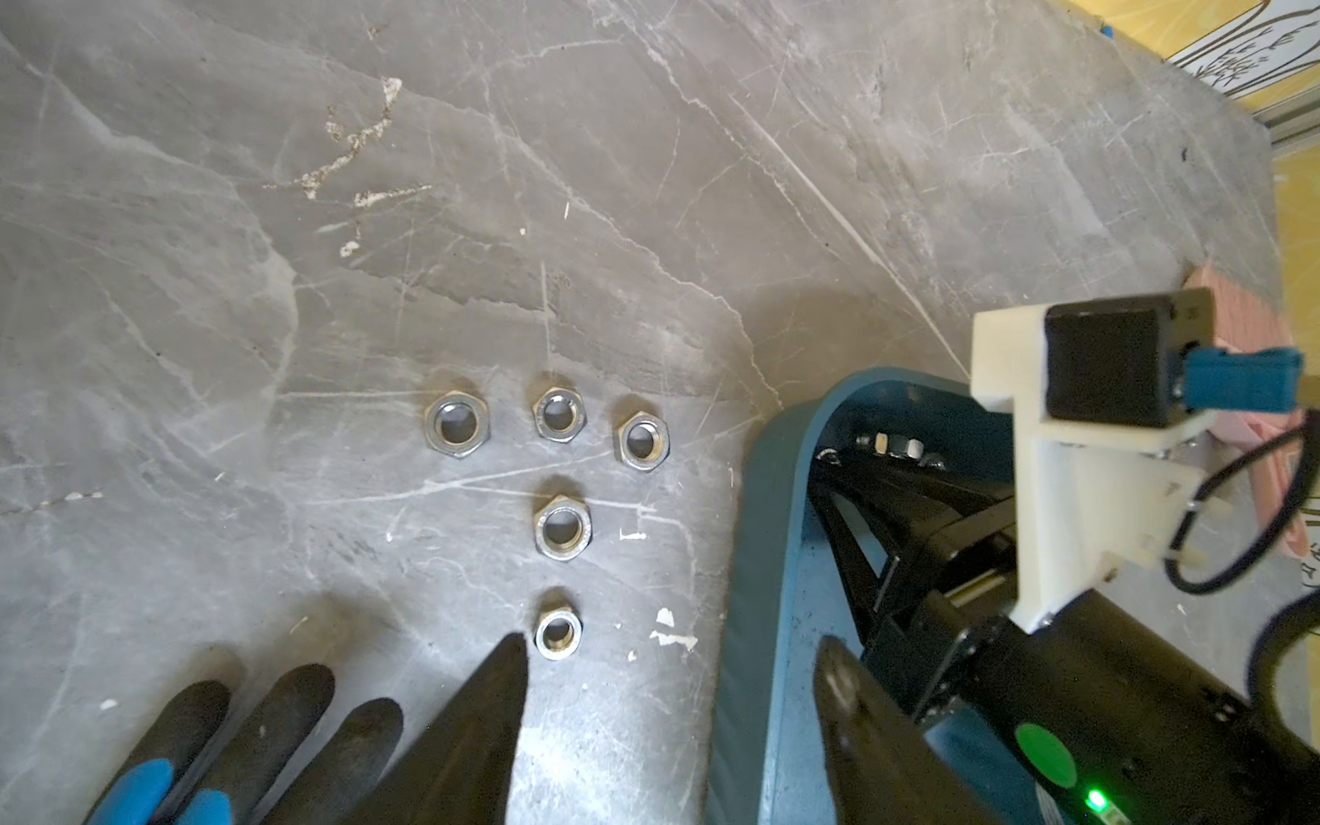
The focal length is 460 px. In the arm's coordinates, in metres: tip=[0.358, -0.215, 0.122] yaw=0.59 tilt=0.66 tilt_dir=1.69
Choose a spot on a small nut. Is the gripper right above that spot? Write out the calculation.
Small nut: at (561, 410)
Where the gripper would land: (579, 555)
Offset right in the picture: about -0.008 m
Offset up in the picture: about 0.057 m
Picture right, in the arm's axes = (cos(yaw), sin(yaw)) = (cos(0.59), sin(0.59)) = (0.831, 0.556)
Picture up, in the arm's axes = (-sin(yaw), cos(yaw)) = (-0.556, 0.831)
Move = offset right * picture right + offset up * picture up = -0.008 * (0.831, 0.556) + 0.057 * (-0.556, 0.831) = (-0.038, 0.043) m
New position = tip + move = (0.358, -0.215) + (-0.038, 0.043) = (0.320, -0.172) m
Length of the move = sqrt((-0.038)^2 + 0.043^2) = 0.057 m
Lined up (within 0.02 m)? 0.057 >= 0.02, so no
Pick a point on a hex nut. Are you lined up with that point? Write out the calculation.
Hex nut: at (557, 640)
Where the gripper would land: (579, 555)
Offset right in the picture: about -0.007 m
Offset up in the picture: about -0.035 m
Picture right, in the arm's axes = (cos(yaw), sin(yaw)) = (cos(0.59), sin(0.59)) = (0.831, 0.556)
Picture up, in the arm's axes = (-sin(yaw), cos(yaw)) = (-0.556, 0.831)
Move = offset right * picture right + offset up * picture up = -0.007 * (0.831, 0.556) + (-0.035) * (-0.556, 0.831) = (0.014, -0.033) m
New position = tip + move = (0.358, -0.215) + (0.014, -0.033) = (0.372, -0.248) m
Length of the move = sqrt(0.014^2 + (-0.033)^2) = 0.036 m
Lined up (within 0.02 m)? 0.036 >= 0.02, so no
